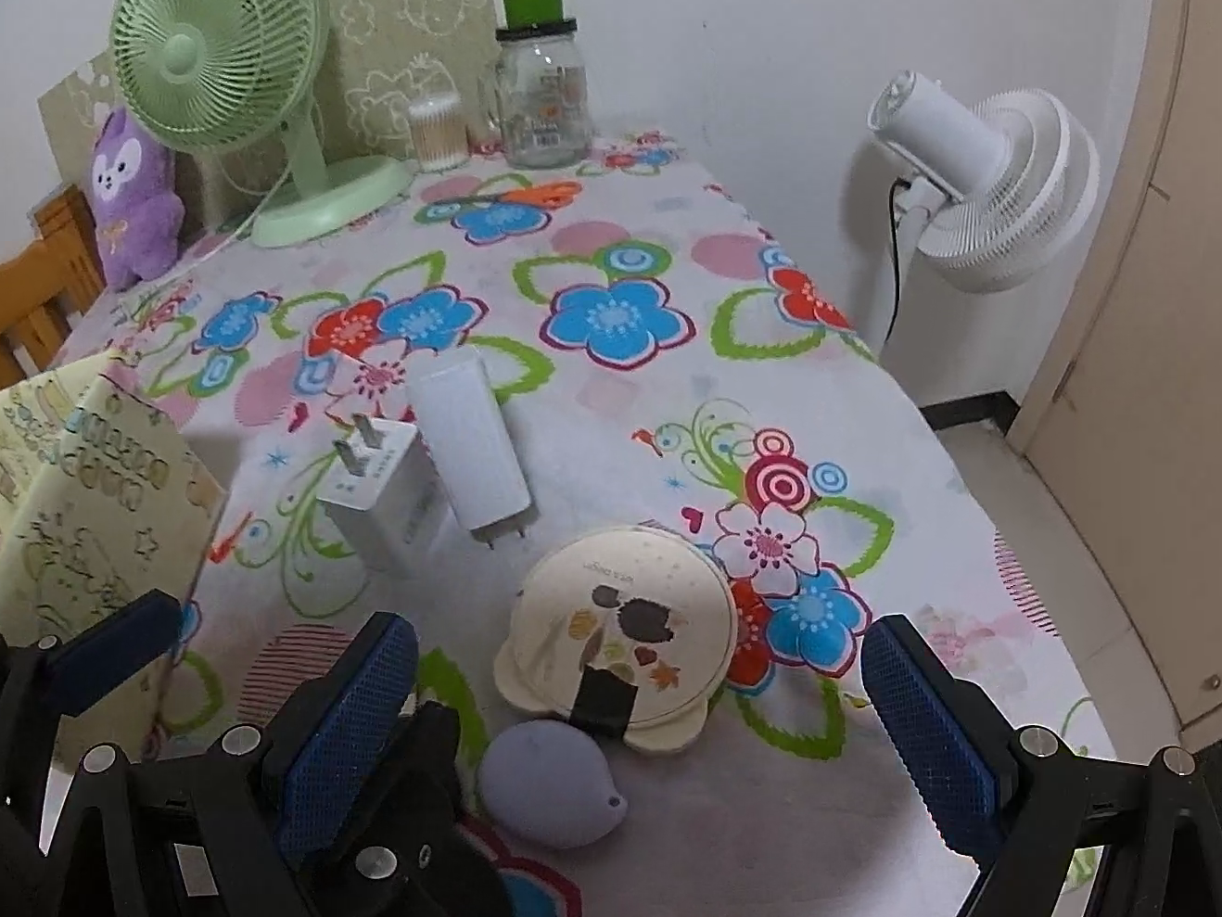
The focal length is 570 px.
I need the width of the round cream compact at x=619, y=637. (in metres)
0.073 metres wide.

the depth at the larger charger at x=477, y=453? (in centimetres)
Roughly 18.8 centimetres from the viewpoint.

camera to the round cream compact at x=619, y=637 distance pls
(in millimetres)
Approximately 176 millimetres.

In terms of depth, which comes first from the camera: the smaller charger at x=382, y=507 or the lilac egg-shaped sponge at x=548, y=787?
Should be the lilac egg-shaped sponge.

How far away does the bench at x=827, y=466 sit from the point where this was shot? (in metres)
Close to 0.229 metres.

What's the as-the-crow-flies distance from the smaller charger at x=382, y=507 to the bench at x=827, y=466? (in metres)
About 0.173 metres apart.

